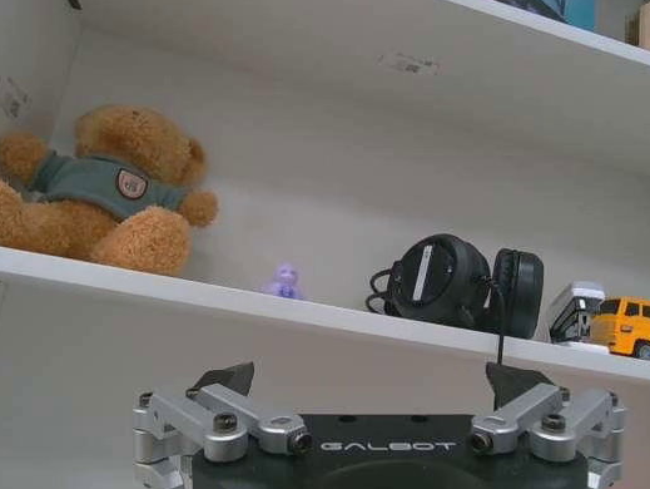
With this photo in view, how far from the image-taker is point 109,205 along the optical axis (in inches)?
19.60

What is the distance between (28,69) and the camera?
0.54 meters

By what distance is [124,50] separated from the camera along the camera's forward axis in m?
0.66

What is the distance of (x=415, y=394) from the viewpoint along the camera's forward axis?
0.65 meters

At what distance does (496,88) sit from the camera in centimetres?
62.4

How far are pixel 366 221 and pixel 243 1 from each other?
0.31m

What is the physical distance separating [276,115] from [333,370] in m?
0.35

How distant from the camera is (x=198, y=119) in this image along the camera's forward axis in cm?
66.5

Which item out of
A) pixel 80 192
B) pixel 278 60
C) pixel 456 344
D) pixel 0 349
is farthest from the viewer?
pixel 278 60

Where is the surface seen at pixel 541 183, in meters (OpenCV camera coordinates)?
(0.337, -0.094, 0.746)

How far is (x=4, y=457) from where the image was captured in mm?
552

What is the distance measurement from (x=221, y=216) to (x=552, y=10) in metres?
0.49

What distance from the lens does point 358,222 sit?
2.232ft

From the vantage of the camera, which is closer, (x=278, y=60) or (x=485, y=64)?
(x=485, y=64)

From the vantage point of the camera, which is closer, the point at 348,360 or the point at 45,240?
the point at 45,240

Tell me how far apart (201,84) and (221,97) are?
0.102 ft

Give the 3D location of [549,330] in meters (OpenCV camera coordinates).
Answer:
(0.283, 0.109, 0.601)

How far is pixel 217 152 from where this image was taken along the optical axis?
0.66 m

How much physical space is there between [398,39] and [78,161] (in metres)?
0.38

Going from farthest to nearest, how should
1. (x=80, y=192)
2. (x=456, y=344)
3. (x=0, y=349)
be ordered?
(x=0, y=349)
(x=80, y=192)
(x=456, y=344)

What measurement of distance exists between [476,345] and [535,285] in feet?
0.33

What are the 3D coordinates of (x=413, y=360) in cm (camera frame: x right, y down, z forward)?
(12.1, 15.8, 65.7)

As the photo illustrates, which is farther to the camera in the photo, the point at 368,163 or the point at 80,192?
the point at 368,163
